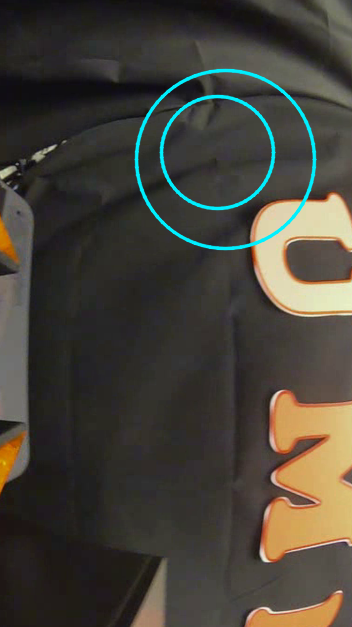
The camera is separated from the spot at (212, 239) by 642 millimeters.
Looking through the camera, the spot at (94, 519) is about 535 millimeters away.
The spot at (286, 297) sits 579 millimeters from the camera.
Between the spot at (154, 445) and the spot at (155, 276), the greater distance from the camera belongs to the spot at (155, 276).
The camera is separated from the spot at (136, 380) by 592 millimeters.
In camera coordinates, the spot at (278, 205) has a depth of 631 millimeters.
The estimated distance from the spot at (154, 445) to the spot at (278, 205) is 594 millimeters.
